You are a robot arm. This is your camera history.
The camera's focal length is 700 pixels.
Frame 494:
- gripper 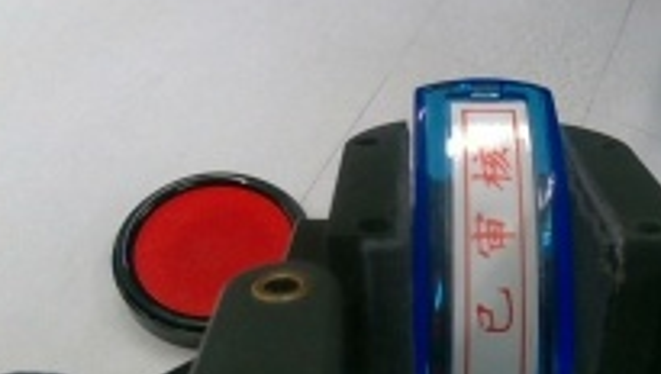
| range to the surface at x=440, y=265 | 9.0 cm |
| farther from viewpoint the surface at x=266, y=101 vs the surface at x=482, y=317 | the surface at x=266, y=101 |
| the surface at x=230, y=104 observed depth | 31.6 cm |
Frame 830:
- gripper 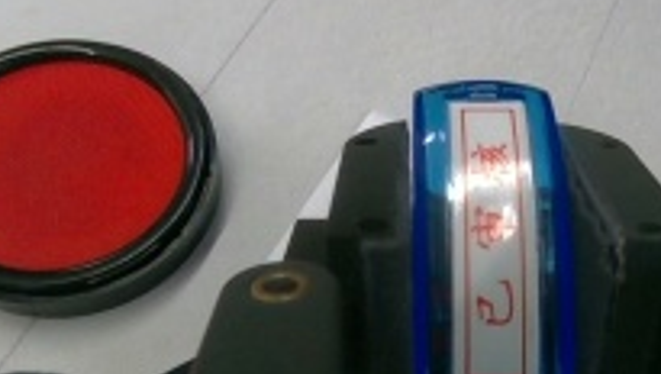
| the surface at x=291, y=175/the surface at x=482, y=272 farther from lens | the surface at x=291, y=175 |
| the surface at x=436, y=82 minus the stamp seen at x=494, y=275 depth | 11.9 cm |
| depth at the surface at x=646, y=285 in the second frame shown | 7.7 cm |
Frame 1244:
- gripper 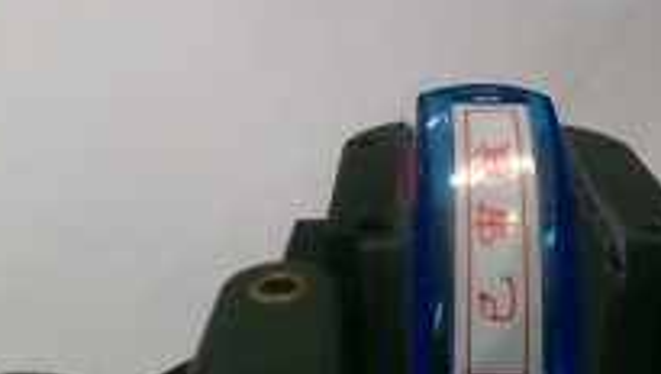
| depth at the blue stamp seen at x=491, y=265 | 8.4 cm |
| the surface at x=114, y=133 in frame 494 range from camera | 30.4 cm |
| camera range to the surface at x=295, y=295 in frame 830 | 7.7 cm |
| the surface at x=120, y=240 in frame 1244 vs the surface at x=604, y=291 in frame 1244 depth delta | 19.2 cm |
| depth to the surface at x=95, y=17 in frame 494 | 34.9 cm |
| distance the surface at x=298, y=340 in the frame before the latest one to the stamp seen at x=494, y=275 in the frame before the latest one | 2.6 cm |
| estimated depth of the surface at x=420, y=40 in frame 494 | 34.8 cm |
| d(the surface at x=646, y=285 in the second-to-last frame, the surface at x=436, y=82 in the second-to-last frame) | 13.0 cm |
